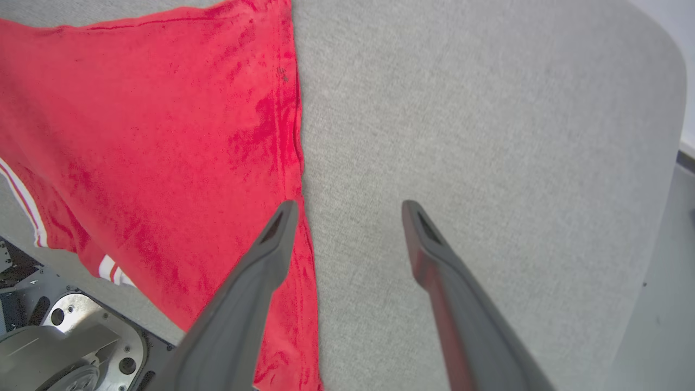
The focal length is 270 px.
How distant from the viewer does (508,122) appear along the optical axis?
223mm

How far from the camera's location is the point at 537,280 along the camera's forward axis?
0.215 m

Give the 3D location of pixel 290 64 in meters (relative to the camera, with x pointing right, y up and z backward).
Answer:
(-0.046, 0.104, -0.216)

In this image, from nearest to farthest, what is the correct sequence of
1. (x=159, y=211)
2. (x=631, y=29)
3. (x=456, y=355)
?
(x=456, y=355) → (x=159, y=211) → (x=631, y=29)

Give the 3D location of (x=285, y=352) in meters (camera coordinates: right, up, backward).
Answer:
(-0.048, -0.129, -0.208)

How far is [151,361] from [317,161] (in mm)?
487

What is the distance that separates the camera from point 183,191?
0.210m

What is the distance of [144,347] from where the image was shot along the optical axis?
42.4 cm

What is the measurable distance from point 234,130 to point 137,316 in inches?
7.28

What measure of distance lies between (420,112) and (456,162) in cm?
5.1

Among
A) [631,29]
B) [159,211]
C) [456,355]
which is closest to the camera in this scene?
[456,355]

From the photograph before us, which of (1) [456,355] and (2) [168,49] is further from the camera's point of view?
(2) [168,49]

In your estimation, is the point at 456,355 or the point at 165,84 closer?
the point at 456,355

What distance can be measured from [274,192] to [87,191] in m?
0.155

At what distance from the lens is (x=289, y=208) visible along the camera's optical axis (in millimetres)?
100

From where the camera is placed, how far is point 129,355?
0.413 m

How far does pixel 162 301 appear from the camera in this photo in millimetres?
211

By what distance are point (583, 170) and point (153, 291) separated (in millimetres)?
379

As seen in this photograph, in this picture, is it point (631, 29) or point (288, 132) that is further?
point (631, 29)

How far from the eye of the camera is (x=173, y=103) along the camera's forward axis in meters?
0.214

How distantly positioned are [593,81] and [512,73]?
8.5 centimetres

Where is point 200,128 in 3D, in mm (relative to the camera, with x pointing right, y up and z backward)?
(-118, 52, -213)

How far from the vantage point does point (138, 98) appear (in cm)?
21.4
